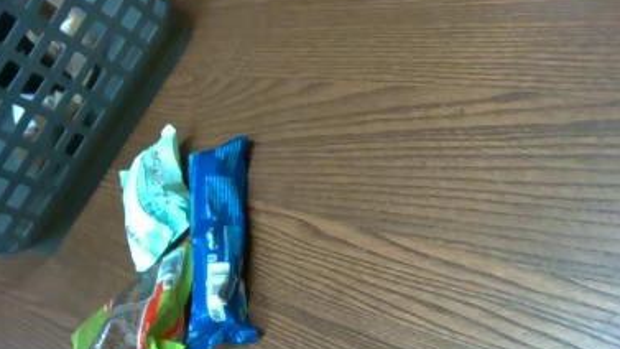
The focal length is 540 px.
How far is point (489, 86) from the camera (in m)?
0.386
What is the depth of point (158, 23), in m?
0.577
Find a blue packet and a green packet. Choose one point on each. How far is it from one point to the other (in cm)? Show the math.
Blue packet: at (219, 325), depth ~ 40.8 cm
Green packet: at (127, 341), depth ~ 41.5 cm
Gap across the image ~ 7.6 cm
Depth gap = 41.5 - 40.8 = 0.7 cm
Distance = sqrt(gap across the image**2 + depth gap**2) = sqrt(7.6**2 + 0.7**2) = 7.6 cm
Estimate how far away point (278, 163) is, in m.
0.473
